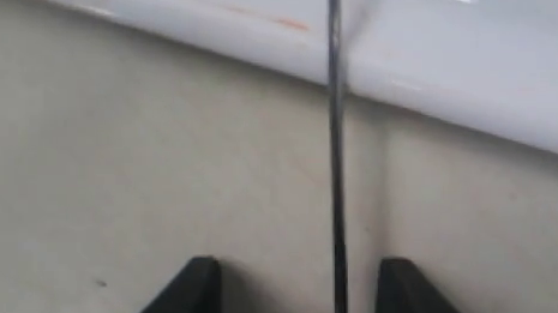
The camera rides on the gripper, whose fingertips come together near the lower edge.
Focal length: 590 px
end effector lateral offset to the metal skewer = 0.006 meters to the right.
